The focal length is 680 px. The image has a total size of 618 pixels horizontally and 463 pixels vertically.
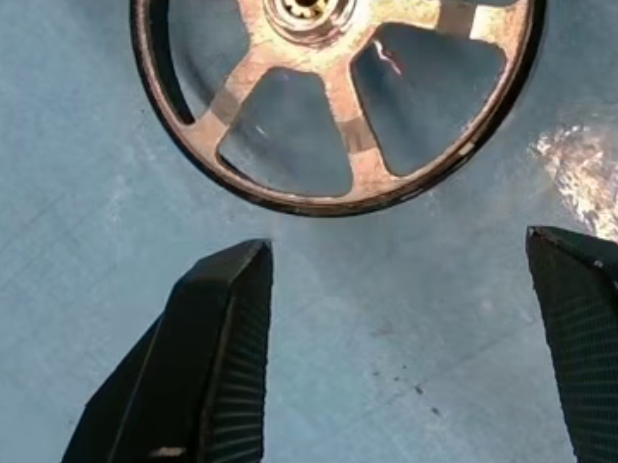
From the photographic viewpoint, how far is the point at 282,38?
131 millimetres

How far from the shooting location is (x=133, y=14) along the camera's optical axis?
14.6 centimetres

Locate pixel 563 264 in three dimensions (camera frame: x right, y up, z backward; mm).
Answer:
(34, -4, -90)

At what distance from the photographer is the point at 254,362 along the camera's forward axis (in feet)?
0.296

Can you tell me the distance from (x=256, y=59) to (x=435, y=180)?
0.044m

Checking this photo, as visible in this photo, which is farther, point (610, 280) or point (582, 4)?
point (582, 4)

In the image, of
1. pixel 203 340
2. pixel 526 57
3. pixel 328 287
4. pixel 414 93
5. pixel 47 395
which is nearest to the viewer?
pixel 203 340

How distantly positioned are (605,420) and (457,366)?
102 mm

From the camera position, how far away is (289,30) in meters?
0.129

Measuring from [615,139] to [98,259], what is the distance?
13.6cm

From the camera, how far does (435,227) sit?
163mm

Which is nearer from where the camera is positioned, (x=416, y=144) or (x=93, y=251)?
(x=416, y=144)

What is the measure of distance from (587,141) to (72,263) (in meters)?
0.139

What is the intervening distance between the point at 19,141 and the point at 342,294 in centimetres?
9.3

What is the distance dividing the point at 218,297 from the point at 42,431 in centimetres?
17.2

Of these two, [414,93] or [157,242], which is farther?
[157,242]

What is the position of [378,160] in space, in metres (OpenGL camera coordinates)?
(0.014, 0.015, -0.138)

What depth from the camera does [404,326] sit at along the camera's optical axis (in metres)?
0.178

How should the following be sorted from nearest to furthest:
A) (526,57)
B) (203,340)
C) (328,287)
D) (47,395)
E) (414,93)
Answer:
(203,340) → (526,57) → (414,93) → (328,287) → (47,395)

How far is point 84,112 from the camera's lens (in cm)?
17.1

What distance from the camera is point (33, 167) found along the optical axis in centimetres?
18.2

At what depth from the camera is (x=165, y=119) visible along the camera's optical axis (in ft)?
0.491

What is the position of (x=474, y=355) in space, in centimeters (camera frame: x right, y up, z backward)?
(4.3, -3.2, -17.8)
